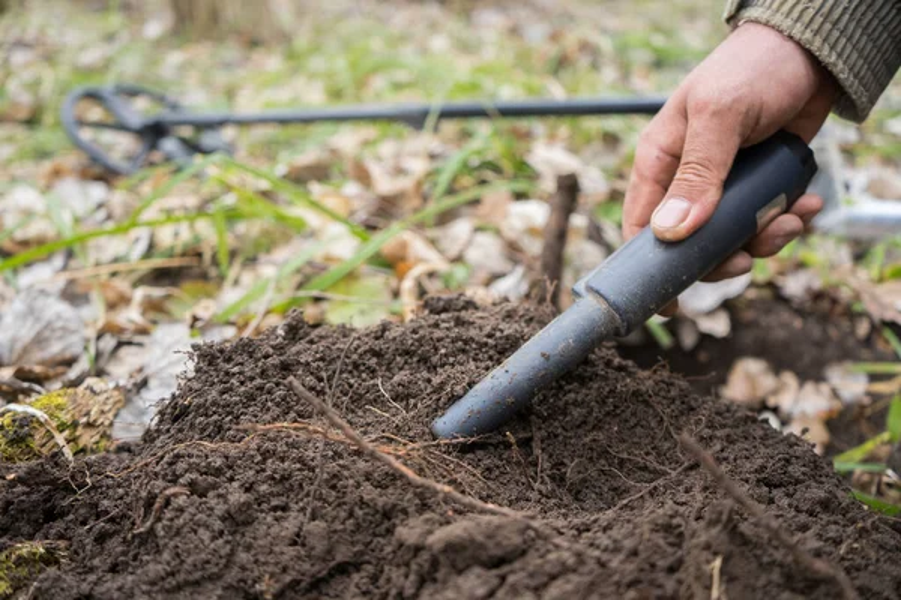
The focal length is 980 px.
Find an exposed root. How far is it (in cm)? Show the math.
Location: (394, 461)
Edge pixels: (289, 383), (520, 518)
Size in pixels = √((520 - 289)² + (518 - 383)²) = 268 px
Actual size ≈ 11.5 cm
Distance from the camera = focal length · actual size / size in pixels = 980 · 11.5 / 268 = 42.1 cm
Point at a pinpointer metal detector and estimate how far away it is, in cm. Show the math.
Location: (637, 285)
Edge pixels: (439, 435), (808, 150)
Size in pixels = √((808 - 439)² + (435 - 150)²) = 466 px
Actual size ≈ 23.5 cm
Distance from the camera = focal length · actual size / size in pixels = 980 · 23.5 / 466 = 49.4 cm
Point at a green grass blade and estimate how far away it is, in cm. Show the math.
Location: (401, 227)
Edge pixels: (299, 299), (527, 182)
Size in pixels = √((527 - 299)² + (299 - 182)²) = 256 px
Actual size ≈ 17.3 cm
Distance from the camera = focal length · actual size / size in pixels = 980 · 17.3 / 256 = 66.2 cm
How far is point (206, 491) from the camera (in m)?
0.442
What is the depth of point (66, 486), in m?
0.464
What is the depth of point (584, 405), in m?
0.509
